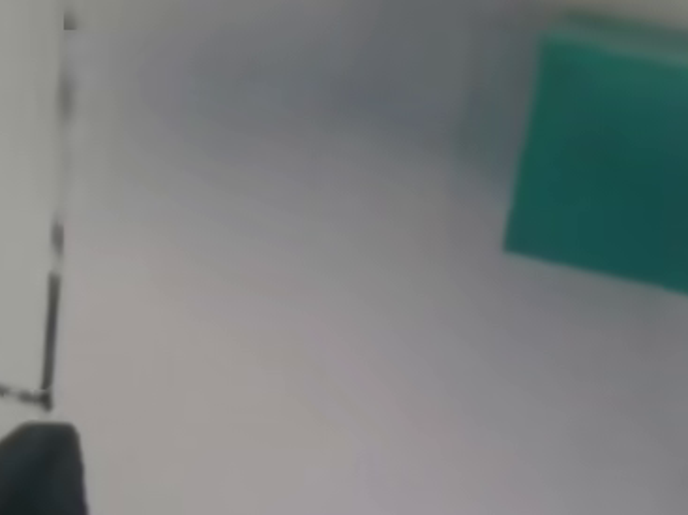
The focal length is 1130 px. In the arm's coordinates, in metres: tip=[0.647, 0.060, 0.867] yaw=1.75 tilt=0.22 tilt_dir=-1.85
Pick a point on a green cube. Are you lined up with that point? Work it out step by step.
Green cube: pixel (643, 158)
Spot straight below the gripper: (540, 223)
Offset right in the picture ≈ 0.016 m
Offset up in the picture ≈ 0.012 m
Picture right, in the arm's axes = (cos(yaw), sin(yaw)) = (cos(1.75), sin(1.75)) = (-0.178, 0.984)
Picture up, in the arm's axes = (-sin(yaw), cos(yaw)) = (-0.984, -0.178)
Move = offset right × picture right + offset up × picture up = 0.016 × (-0.178, 0.984) + 0.012 × (-0.984, -0.178) = (-0.015, 0.014) m
New position = tip + move = (0.647, 0.060) + (-0.015, 0.014) = (0.632, 0.074) m
Length of the move = √((-0.015)² + 0.014²) = 0.021 m
Lined up (within 0.02 m)? 0.021 ≥ 0.02, so no
